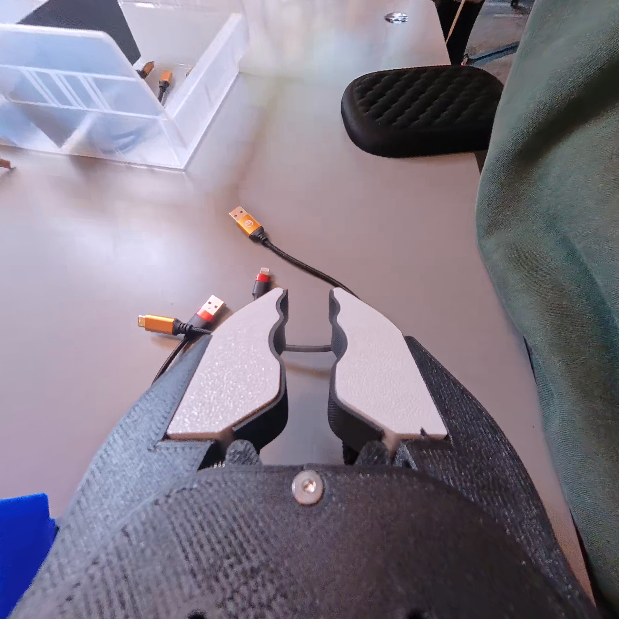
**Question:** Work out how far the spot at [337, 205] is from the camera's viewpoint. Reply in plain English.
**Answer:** The distance between the lens and the spot at [337, 205] is 238 mm.

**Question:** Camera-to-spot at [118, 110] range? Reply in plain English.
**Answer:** The camera depth at the spot at [118, 110] is 211 mm.

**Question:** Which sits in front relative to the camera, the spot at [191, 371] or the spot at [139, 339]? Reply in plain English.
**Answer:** Of the spot at [191, 371] and the spot at [139, 339], the shallower in depth is the spot at [191, 371].

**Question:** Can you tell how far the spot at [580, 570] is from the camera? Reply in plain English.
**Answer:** The spot at [580, 570] has a depth from the camera of 131 mm.

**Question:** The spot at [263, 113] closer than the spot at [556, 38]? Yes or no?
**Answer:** no

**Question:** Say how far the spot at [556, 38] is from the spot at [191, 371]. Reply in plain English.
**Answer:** As the crow flies, the spot at [556, 38] to the spot at [191, 371] is 256 mm.

